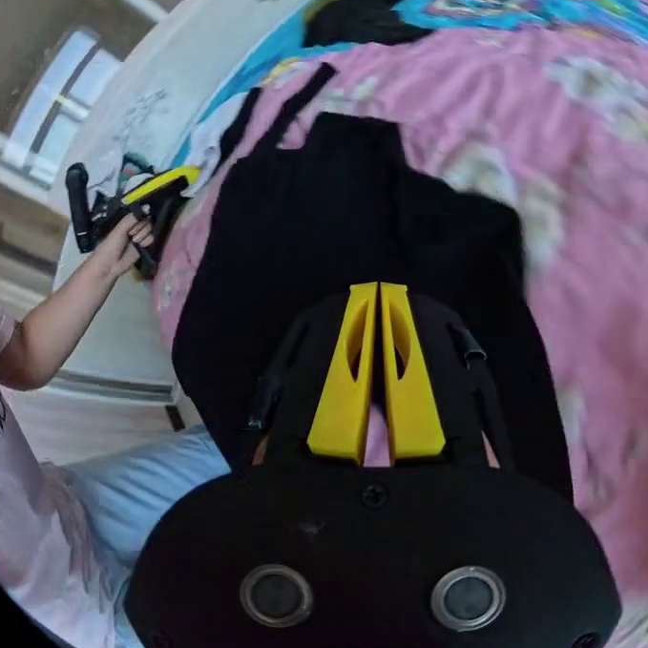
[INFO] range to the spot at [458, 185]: 26.0 centimetres
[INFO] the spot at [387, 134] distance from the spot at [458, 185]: 15.2 centimetres
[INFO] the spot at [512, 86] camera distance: 20.5 centimetres
